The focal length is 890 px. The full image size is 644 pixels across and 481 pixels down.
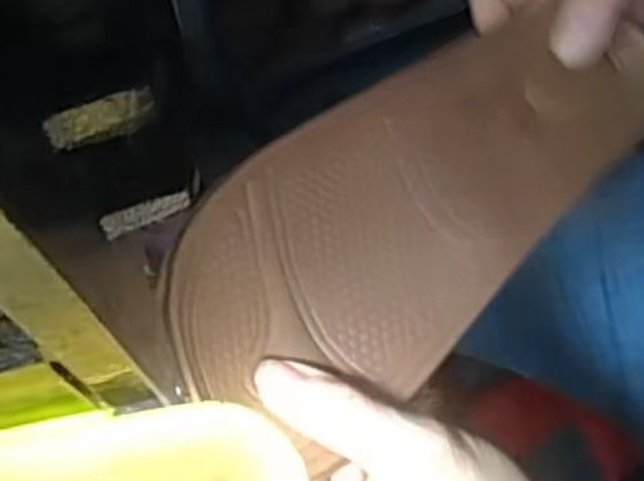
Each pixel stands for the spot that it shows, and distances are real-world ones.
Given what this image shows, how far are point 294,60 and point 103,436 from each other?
1.125 metres

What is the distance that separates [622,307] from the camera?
54.9 centimetres

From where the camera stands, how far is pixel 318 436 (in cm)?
28.2

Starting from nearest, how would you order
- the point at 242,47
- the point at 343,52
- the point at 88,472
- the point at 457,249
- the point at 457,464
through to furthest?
the point at 88,472 < the point at 457,464 < the point at 457,249 < the point at 242,47 < the point at 343,52

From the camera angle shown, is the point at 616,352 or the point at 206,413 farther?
the point at 616,352

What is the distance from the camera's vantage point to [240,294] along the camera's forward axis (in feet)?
0.982

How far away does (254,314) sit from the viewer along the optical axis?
11.79 inches

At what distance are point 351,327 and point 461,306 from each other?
0.040m

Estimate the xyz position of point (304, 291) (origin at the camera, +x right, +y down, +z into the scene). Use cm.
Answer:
(-0.6, 1.8, 31.0)

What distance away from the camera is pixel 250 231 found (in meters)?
0.310

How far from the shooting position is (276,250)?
0.312m

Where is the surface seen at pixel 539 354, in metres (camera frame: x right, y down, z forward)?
(0.135, 0.071, 0.559)

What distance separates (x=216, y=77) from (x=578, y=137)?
77.4 centimetres

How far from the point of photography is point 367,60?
129.6 centimetres

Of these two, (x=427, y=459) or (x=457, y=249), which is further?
(x=457, y=249)

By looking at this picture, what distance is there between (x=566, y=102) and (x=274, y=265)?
0.144 m

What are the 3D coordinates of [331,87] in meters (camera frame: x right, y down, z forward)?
(0.014, -0.223, 1.282)

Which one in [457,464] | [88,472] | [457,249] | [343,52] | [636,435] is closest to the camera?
[88,472]

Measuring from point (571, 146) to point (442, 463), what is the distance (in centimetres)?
15.0

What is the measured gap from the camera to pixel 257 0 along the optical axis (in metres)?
1.061

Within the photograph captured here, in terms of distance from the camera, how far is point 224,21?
1.070m

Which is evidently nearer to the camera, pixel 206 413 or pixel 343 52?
pixel 206 413

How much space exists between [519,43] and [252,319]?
0.550 feet
